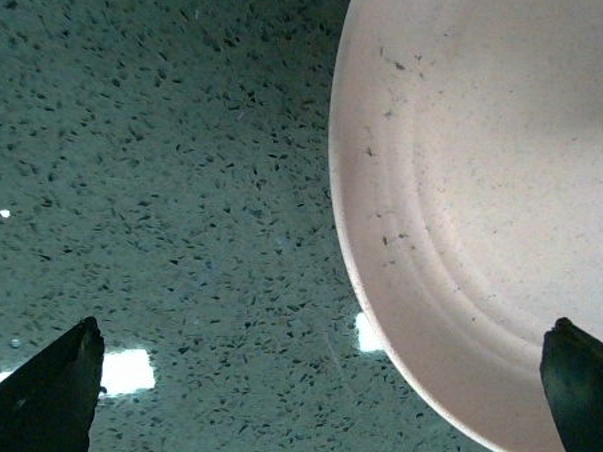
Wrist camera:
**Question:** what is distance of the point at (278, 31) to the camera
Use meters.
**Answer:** about 0.152 m

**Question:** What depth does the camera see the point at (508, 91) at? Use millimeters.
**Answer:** about 159 mm

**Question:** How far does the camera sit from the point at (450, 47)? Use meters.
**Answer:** about 0.153 m

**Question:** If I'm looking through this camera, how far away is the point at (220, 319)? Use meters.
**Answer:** about 0.168 m

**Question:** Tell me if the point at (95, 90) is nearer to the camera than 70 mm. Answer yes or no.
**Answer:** no

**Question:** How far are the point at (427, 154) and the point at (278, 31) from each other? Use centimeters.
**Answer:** about 5.6 cm

